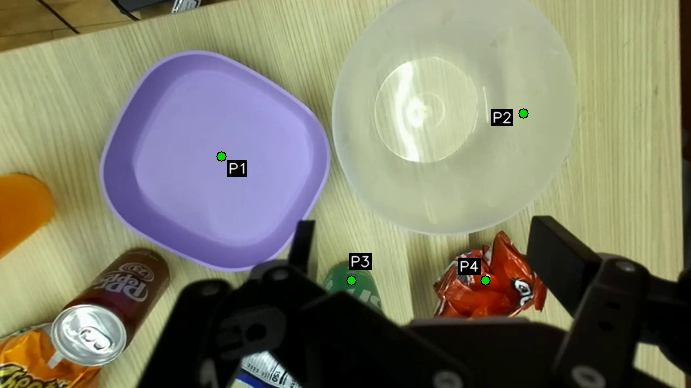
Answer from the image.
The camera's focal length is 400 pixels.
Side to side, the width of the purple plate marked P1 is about 184 millimeters.
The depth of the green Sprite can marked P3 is 380 millimeters.
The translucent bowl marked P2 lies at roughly 380 millimeters from the camera.
